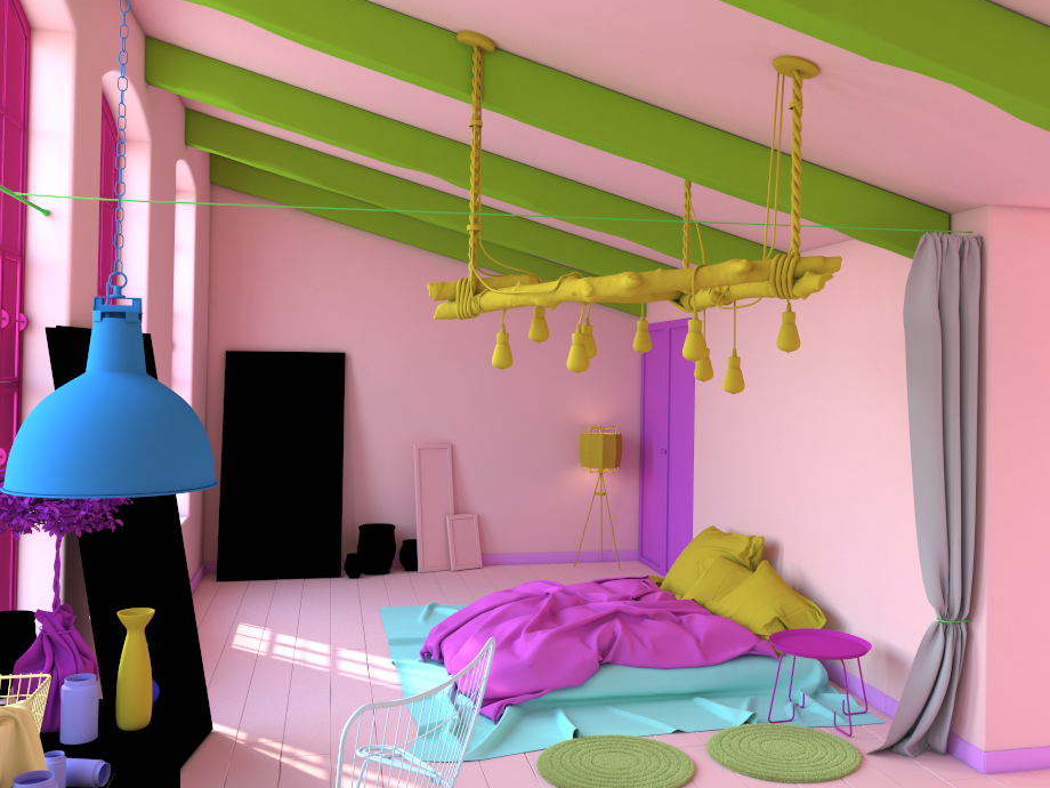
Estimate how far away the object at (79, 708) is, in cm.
327.8
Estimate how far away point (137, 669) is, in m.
3.325
